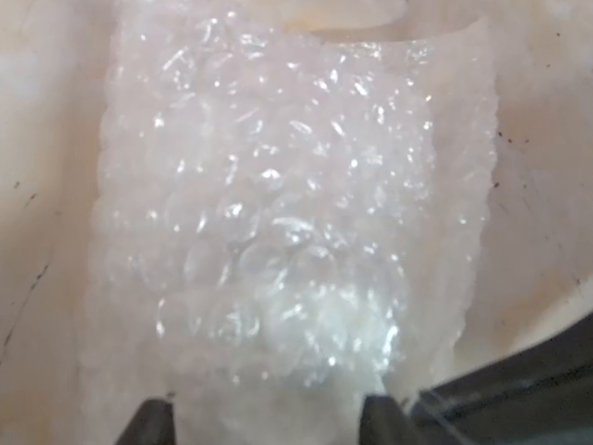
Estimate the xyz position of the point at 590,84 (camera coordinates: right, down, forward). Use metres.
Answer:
(0.143, -0.065, 0.256)

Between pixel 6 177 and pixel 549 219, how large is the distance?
0.658ft

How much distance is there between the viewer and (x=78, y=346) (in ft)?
0.445

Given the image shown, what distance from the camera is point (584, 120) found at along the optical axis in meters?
0.247

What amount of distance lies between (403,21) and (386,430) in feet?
0.541

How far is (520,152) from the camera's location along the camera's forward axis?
0.223 metres

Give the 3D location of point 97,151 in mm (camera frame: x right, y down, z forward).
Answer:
(-58, -20, 145)

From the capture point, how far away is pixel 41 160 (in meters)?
0.138

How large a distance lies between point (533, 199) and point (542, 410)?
133 millimetres

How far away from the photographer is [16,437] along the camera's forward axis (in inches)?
4.99

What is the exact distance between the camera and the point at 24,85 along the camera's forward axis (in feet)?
0.458

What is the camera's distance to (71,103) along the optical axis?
0.474 ft

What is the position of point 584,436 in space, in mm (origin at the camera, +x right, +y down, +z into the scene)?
(49, 33, 99)

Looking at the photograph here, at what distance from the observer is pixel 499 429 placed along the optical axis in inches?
4.12

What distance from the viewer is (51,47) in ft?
0.474
